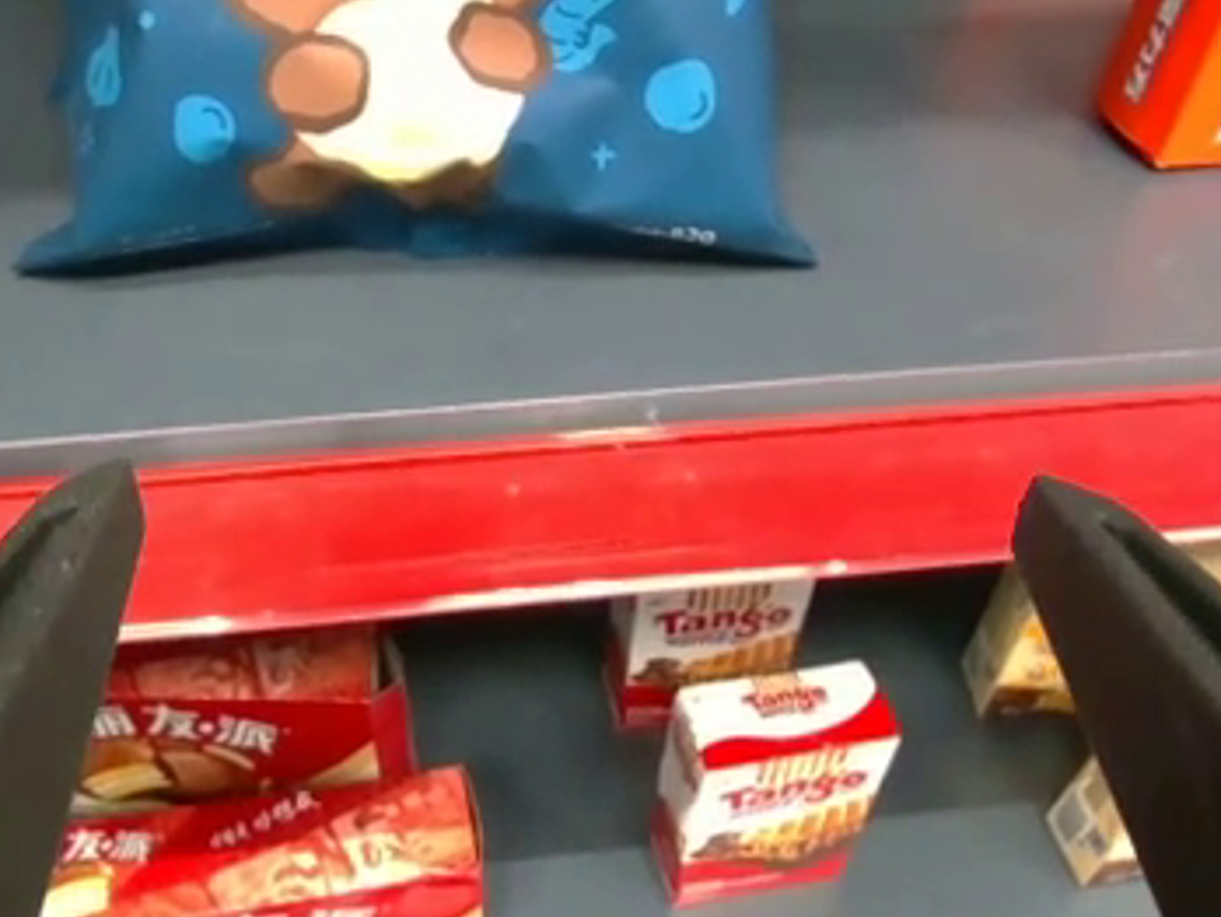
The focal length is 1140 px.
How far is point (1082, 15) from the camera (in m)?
0.417
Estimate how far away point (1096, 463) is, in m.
0.278
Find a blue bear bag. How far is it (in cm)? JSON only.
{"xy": [435, 82], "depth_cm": 27.6}
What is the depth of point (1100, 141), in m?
0.351
